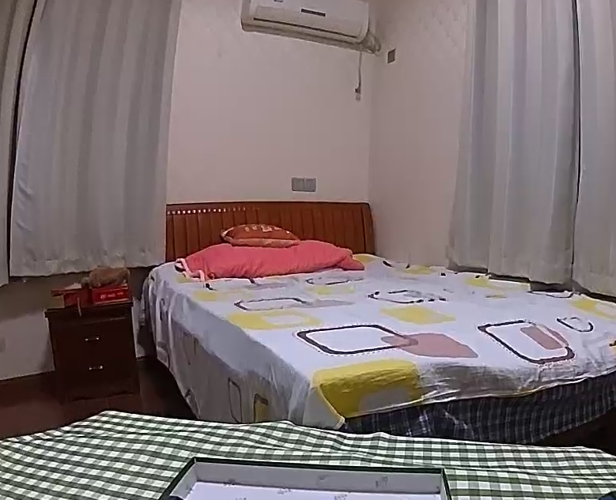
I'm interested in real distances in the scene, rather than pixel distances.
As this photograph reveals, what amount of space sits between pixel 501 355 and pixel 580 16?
1658 millimetres

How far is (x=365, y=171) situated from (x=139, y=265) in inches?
64.88

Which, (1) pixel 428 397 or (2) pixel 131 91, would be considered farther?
(2) pixel 131 91

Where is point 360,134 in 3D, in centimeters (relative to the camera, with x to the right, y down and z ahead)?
(34.4, -81.9, 334.2)

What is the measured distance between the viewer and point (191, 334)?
1.571m

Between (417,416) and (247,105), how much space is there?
2.531 meters

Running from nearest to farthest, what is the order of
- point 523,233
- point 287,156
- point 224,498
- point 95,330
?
point 224,498 < point 523,233 < point 95,330 < point 287,156

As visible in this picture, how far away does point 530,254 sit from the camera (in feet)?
6.509

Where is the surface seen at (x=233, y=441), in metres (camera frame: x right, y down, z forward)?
(-0.121, 0.287, 0.698)

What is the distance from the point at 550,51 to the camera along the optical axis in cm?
186.2

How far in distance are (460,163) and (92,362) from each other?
2.112 meters

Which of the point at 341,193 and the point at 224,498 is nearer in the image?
the point at 224,498

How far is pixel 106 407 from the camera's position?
6.995 feet

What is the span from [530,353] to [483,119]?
5.036ft

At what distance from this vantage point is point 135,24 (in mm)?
2514

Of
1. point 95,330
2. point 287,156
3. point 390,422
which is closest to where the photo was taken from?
point 390,422

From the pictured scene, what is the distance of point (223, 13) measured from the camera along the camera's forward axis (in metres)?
2.859

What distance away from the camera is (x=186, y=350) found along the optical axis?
5.581ft

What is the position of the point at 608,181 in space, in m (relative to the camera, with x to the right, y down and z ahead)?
(1.149, -0.334, 1.645)

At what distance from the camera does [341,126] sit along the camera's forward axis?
3.274 metres

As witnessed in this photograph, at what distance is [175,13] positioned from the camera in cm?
259.7

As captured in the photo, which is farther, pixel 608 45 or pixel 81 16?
pixel 81 16

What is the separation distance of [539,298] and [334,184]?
1827 mm
